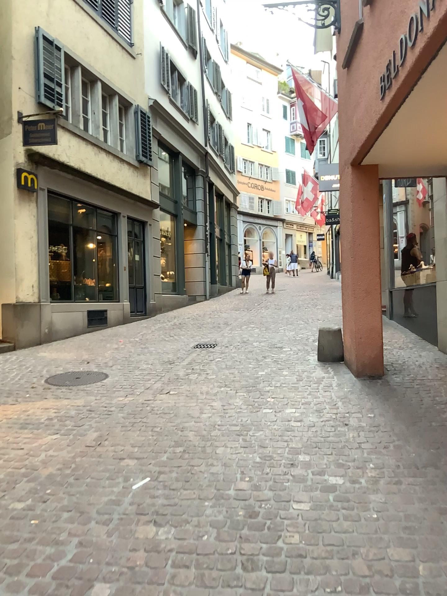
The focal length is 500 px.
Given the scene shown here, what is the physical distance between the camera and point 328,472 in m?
2.96

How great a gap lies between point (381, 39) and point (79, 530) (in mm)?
3713

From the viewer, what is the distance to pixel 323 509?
2.53m

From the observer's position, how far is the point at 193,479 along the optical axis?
2.97 metres

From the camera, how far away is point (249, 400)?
15.0ft

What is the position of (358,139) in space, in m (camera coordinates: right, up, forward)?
(1.23, 1.38, 4.50)

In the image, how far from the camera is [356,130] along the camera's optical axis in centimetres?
456

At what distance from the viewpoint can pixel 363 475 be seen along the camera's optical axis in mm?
2900

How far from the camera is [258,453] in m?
3.29

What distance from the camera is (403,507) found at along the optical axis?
8.25 ft

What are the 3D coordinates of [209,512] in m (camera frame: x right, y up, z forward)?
(-0.07, -1.14, 2.57)

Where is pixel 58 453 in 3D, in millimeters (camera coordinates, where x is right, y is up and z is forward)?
(-1165, -1152, 3516)

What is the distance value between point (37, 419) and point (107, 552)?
7.84 feet

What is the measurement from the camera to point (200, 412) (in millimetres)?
4309

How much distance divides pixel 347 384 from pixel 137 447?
7.47ft

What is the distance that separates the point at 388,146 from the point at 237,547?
3.65m

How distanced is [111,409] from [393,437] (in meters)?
2.46
